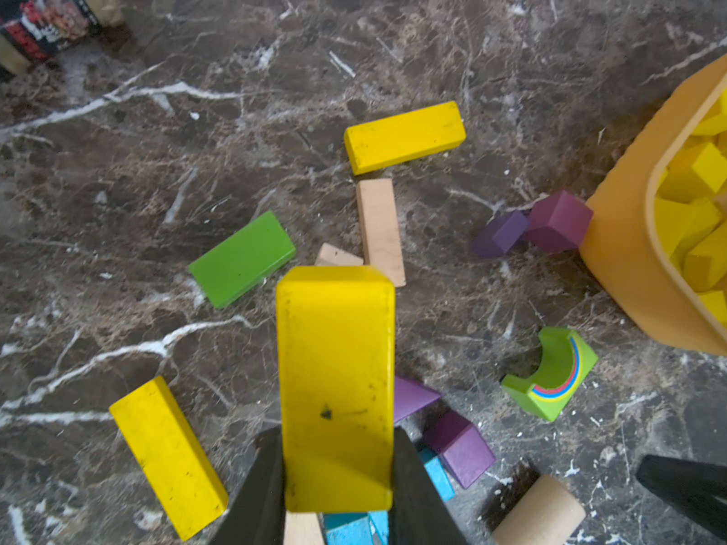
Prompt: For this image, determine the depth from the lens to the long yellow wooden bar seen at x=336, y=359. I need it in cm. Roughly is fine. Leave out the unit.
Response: 7

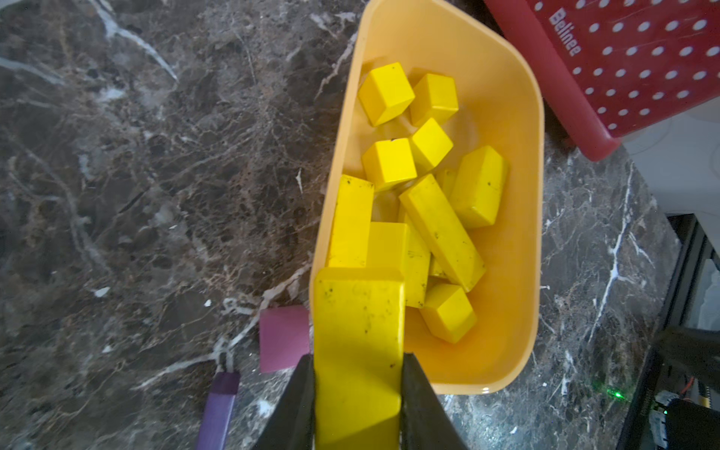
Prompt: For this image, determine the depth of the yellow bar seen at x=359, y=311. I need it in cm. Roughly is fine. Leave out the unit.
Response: 8

